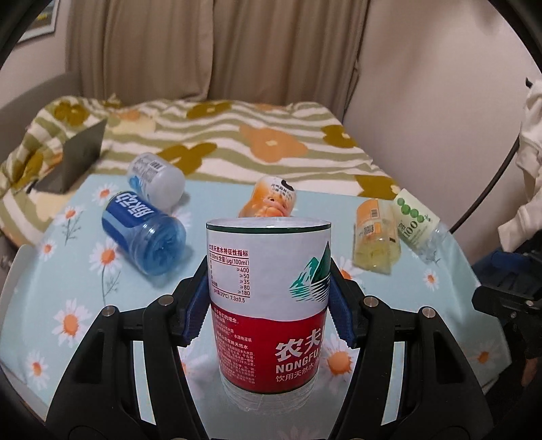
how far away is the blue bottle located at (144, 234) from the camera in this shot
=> Maybe 6.5 inches.
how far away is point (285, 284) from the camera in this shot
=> Maybe 2.9 inches.
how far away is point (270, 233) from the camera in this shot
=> Maybe 2.9 inches.
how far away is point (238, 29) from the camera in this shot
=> Maybe 38.2 inches.
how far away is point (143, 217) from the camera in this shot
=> Maybe 6.9 inches.
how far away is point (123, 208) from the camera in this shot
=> Maybe 6.9 inches.
